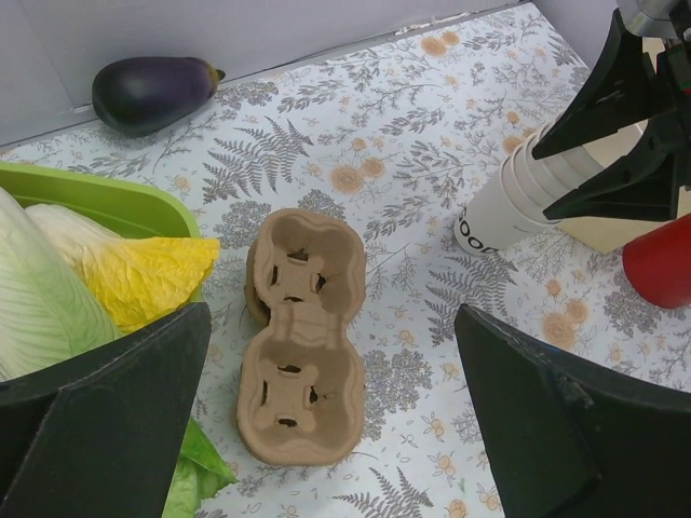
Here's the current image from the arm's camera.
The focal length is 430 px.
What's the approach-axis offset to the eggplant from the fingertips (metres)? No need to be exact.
0.33 meters

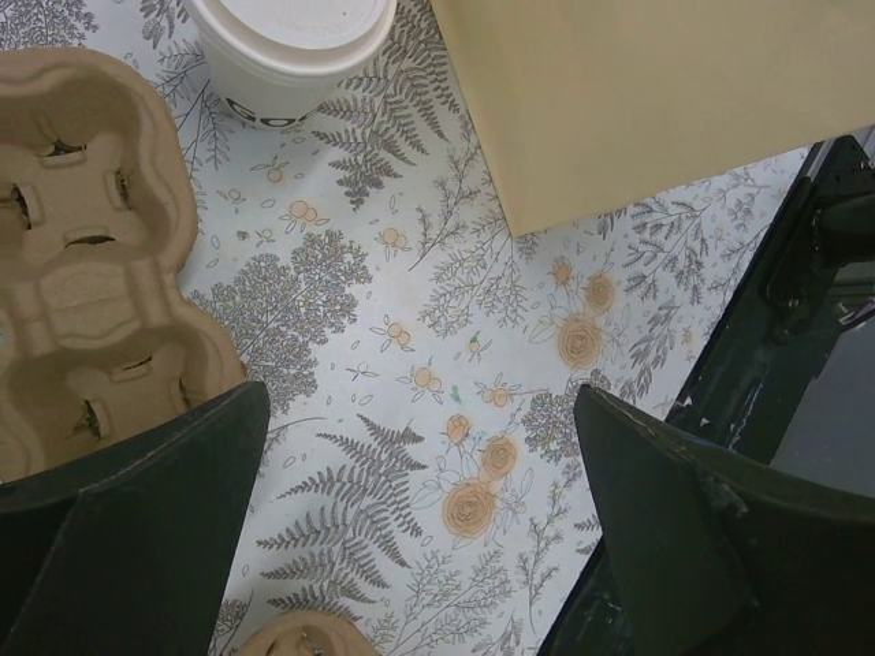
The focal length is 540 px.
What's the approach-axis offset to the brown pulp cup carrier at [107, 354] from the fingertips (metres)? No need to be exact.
0.07 meters

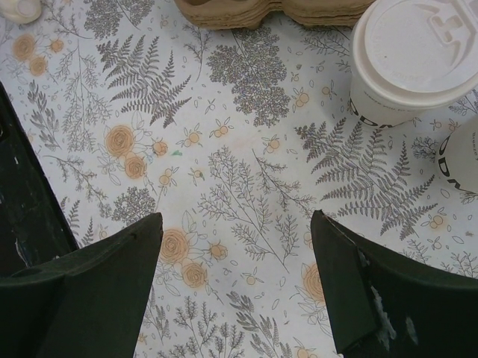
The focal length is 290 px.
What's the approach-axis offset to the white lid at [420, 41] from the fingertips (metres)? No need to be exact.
0.11 meters

